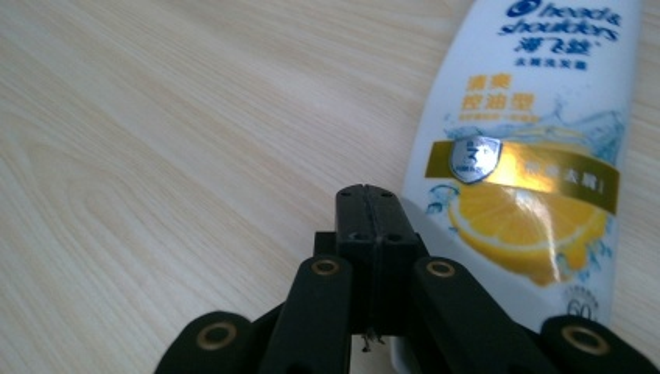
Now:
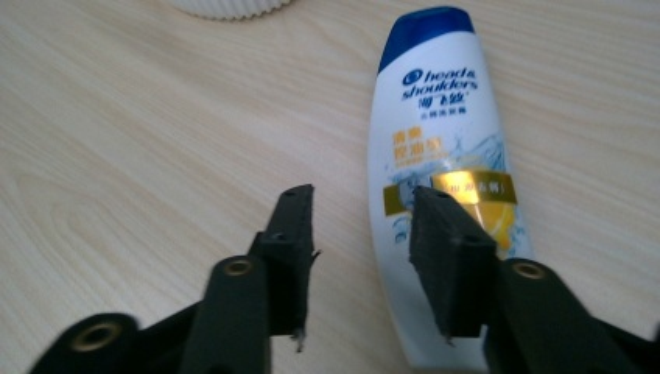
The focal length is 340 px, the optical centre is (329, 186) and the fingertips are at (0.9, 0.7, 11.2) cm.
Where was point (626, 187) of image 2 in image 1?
out of view
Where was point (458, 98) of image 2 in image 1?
[580, 48]
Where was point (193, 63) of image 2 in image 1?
[225, 10]
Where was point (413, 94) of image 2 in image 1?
[517, 31]
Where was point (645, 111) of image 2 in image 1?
out of view
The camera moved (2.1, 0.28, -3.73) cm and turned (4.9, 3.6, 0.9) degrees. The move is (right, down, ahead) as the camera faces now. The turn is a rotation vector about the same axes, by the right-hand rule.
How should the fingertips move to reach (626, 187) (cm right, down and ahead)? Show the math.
Same point in image 1: out of view, so can't triangulate
Depth by eye ≈ 15.5 cm
Right of the camera ≈ 13.7 cm
Down from the camera ≈ 0.0 cm
From the fingertips = (right, down, depth) − fingertips = (13.7, 0.0, 15.5) − (0.9, 0.7, 11.2) = (12.8, -0.7, 4.3) cm
If I closed now, would that point be between the fingertips? no
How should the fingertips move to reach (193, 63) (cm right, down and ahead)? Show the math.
Same point in image 1: (225, 10)
Lens distortion: small
With the camera's turn undone = (225, 10) rotated by (-4.9, -3.6, -0.9) degrees = (203, 44)
Parallax in y = 44 − 63 = -19 px
Pixels from centre = 44 − 186 = -142 px
Depth = (focal length × move down − pixels from centre × move ahead) / parallax = (340 × 0.28 − (-142) × (-3.73)) / (-19) = (95.2 − 529.66) / (-19) = -434.46 / (-19) = 22.9 cm
Right of the camera = (x − centre x) × depth / focal length = (193 − 329) × 22.9 / 340 = -9.2 cm
Down from the camera = (y − centre y) × depth / focal length = (63 − 186) × 22.9 / 340 = -8.3 cm
From the fingertips = (right, down, depth) − fingertips = (-9.2, -8.3, 22.9) − (0.9, 0.7, 11.2) = (-10.1, -9.0, 11.7) cm
If I closed now, would that point be between the fingertips? no
